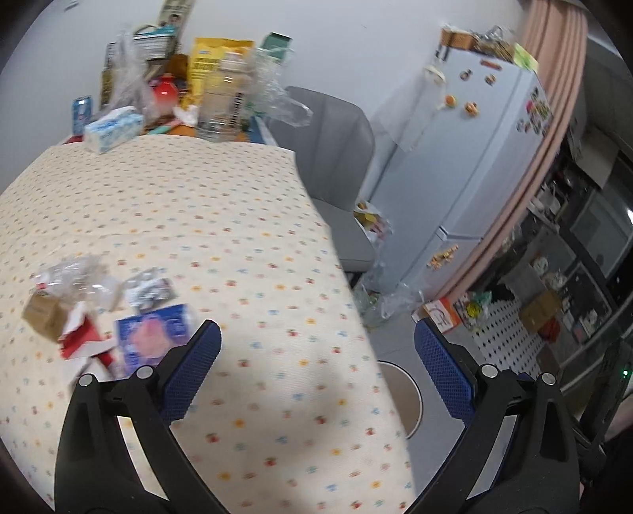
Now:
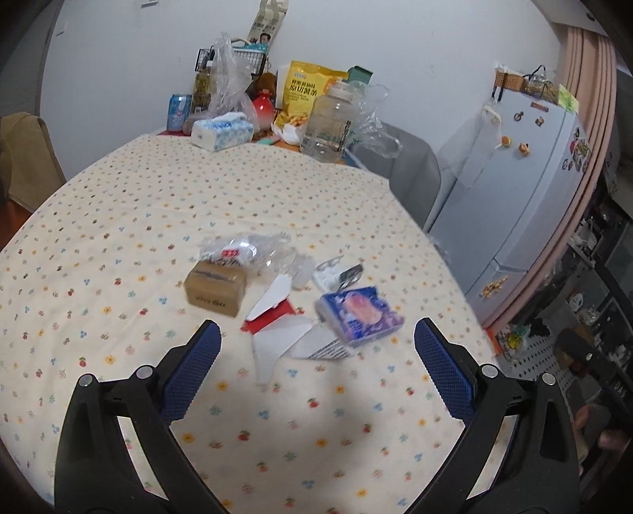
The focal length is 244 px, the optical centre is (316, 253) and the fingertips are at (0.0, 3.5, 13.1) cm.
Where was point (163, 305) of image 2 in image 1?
[21, 333]
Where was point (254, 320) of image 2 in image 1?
[66, 347]
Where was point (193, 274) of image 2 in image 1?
[26, 307]
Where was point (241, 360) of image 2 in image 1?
[60, 384]
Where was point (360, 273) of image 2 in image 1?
[168, 288]
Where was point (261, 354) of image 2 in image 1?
[71, 380]
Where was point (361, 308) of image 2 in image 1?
[150, 337]
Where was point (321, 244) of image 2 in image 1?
[154, 250]
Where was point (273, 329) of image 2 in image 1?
[75, 358]
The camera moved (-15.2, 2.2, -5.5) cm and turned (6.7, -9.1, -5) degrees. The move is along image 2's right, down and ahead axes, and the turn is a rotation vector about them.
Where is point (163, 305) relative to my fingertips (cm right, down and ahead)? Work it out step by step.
In image 1: (21, 333)
Lens distortion: too large to triangulate
Depth by eye ≈ 17.4 cm
Right of the camera ≈ -12.9 cm
Down from the camera ≈ 4.4 cm
Offset = (right, down, depth) - fingertips = (-12.9, 4.4, 17.4) - (0.0, 3.5, 13.1) = (-12.9, 0.9, 4.3) cm
Between the fingers? no
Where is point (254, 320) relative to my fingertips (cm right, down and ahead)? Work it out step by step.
In image 1: (66, 347)
Lens distortion: too large to triangulate
Depth by eye ≈ 18.9 cm
Right of the camera ≈ -5.0 cm
Down from the camera ≈ 5.5 cm
Offset = (right, down, depth) - fingertips = (-5.0, 5.5, 18.9) - (0.0, 3.5, 13.1) = (-5.0, 2.0, 5.8) cm
Between the fingers? no
